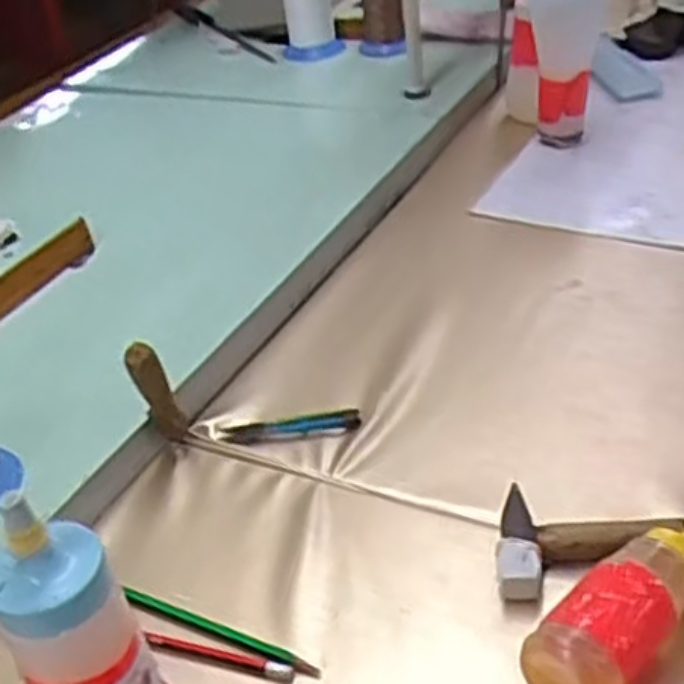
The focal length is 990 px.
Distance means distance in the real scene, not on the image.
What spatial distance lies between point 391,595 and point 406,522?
0.06 meters

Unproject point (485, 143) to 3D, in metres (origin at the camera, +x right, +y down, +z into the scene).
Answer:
(0.150, -0.209, 1.036)

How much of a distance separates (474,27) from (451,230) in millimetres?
376

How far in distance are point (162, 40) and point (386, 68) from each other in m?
0.34

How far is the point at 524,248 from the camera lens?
884 mm

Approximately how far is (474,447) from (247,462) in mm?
154

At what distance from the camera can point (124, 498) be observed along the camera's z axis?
64.9 centimetres

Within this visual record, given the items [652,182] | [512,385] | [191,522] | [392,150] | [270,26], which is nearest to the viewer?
[191,522]

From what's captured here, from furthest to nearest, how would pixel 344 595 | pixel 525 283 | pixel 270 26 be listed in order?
pixel 270 26 → pixel 525 283 → pixel 344 595

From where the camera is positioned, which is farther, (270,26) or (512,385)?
(270,26)

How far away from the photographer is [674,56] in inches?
44.40

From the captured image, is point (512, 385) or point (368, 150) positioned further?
point (368, 150)

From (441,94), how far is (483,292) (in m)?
0.47

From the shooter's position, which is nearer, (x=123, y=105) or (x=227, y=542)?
(x=227, y=542)

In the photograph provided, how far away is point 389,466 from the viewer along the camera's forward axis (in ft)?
2.15

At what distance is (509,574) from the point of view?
542 millimetres

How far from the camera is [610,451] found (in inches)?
25.06

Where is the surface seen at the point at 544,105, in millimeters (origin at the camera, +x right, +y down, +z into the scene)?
(203, -238, 990)

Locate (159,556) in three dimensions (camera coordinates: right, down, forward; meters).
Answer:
(-0.112, 0.132, 0.606)

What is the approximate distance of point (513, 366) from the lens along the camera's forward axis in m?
0.73

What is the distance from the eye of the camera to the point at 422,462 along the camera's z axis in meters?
0.66

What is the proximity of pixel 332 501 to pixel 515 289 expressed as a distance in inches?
10.92

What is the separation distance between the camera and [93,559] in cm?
37.4
